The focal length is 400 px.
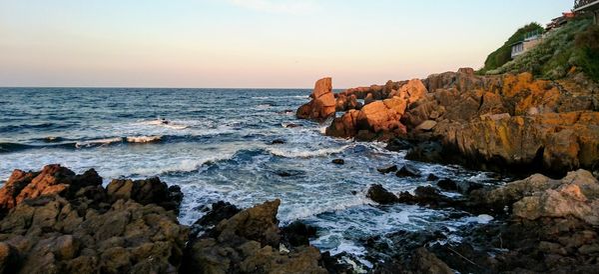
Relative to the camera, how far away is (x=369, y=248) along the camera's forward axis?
12156 mm

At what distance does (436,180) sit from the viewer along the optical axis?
66.5 feet

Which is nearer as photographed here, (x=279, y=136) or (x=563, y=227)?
(x=563, y=227)

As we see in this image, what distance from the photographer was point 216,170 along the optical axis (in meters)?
23.7

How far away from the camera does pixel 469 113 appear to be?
29.9 meters

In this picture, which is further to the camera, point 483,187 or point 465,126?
point 465,126

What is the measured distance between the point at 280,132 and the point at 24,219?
3211 centimetres

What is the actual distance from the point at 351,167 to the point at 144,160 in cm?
1366

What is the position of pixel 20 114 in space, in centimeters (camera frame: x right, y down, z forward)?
(-3894, -313, 5609)

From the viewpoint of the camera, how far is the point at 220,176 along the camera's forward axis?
22281 millimetres

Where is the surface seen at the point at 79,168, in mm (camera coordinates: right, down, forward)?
(-13280, 1897, 24250)

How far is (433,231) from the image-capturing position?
43.7 ft

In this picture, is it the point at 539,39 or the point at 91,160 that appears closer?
the point at 91,160

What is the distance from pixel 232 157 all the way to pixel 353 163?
329 inches

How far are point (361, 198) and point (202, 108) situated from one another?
65766mm

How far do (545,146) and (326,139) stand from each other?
1875 cm

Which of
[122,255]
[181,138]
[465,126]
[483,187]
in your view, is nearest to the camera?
[122,255]

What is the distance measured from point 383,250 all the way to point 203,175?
13.2m

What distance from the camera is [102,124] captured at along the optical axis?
156 feet

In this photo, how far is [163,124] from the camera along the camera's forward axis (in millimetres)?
48875

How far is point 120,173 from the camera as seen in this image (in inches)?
893

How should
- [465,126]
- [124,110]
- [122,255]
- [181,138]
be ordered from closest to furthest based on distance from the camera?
[122,255] < [465,126] < [181,138] < [124,110]

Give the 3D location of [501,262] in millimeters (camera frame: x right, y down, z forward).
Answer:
(5175, 3207, 10289)
